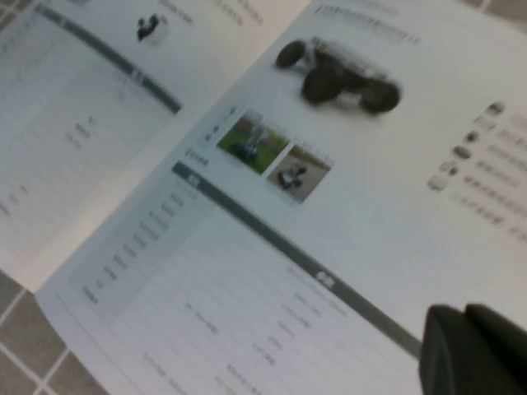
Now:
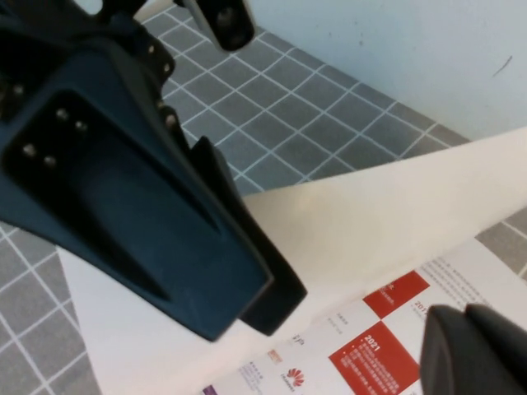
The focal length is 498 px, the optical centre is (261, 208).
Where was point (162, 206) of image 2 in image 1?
moved
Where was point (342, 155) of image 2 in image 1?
out of view
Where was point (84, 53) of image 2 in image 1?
moved
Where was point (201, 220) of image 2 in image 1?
moved
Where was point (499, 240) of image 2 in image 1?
out of view
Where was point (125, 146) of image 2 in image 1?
moved
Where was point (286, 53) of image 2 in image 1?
out of view
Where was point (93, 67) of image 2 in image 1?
out of view
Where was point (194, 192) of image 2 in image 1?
moved
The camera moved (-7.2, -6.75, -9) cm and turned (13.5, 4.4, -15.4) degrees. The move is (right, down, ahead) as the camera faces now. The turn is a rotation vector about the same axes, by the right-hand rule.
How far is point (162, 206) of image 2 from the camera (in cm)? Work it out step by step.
Same point in image 1: it moved, so can't triangulate
Estimated depth ≈ 11.0 cm
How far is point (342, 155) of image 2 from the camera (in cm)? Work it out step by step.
Same point in image 1: out of view, so can't triangulate
Estimated depth ≈ 44.7 cm
